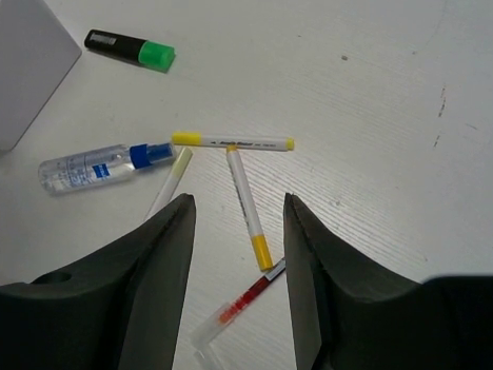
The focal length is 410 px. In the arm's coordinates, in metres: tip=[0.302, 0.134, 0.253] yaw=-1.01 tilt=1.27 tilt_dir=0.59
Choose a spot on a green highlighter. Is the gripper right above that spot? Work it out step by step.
Green highlighter: pixel (154, 56)
Where the gripper would land: (274, 273)
Gap right in the picture ≈ -0.125 m
Gap up in the picture ≈ 0.225 m
Picture right, in the arm's axes = (cos(yaw), sin(yaw)) = (cos(-1.01), sin(-1.01)) = (0.532, -0.847)
Picture up, in the arm's axes = (-sin(yaw), cos(yaw)) = (0.847, 0.532)
Move = gap right × picture right + gap up × picture up = -0.125 × (0.532, -0.847) + 0.225 × (0.847, 0.532) = (0.124, 0.226) m
Goal = tip + move = (0.302, 0.134) + (0.124, 0.226) = (0.426, 0.360) m
Distance to move = √(0.124² + 0.226²) = 0.258 m
Lined up (within 0.02 m)? 0.258 ≥ 0.02, so no
